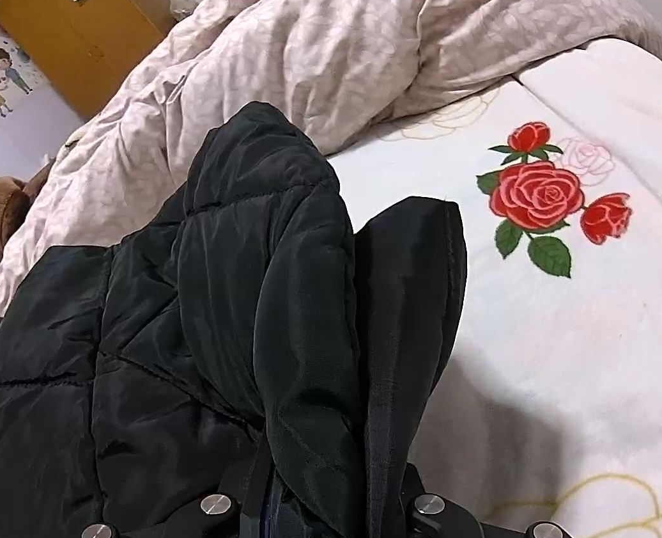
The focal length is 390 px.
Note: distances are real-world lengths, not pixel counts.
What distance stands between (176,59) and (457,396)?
0.768m

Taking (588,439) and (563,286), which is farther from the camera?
(563,286)

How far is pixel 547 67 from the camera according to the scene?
1.285 ft

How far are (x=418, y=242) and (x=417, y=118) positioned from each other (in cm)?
46.9

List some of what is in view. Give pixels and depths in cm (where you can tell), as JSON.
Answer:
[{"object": "jacket", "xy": [167, 335]}, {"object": "pink leaf-pattern duvet", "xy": [352, 28], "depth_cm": 44.3}]

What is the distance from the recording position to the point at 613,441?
165 mm

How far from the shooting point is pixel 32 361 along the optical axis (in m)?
0.141

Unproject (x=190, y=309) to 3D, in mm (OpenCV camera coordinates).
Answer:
(-51, 14, 137)

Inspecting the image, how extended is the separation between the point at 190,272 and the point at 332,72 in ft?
1.386

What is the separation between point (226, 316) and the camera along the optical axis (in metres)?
0.126

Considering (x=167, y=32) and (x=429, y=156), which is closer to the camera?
(x=429, y=156)

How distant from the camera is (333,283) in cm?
10.1

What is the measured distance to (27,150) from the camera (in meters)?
1.703

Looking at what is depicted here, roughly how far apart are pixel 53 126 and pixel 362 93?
7.951ft

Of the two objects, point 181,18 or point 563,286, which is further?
point 181,18

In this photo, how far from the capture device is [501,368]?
239 millimetres

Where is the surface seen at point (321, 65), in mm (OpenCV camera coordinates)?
(-11, -269, 469)

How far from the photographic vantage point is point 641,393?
17.1cm
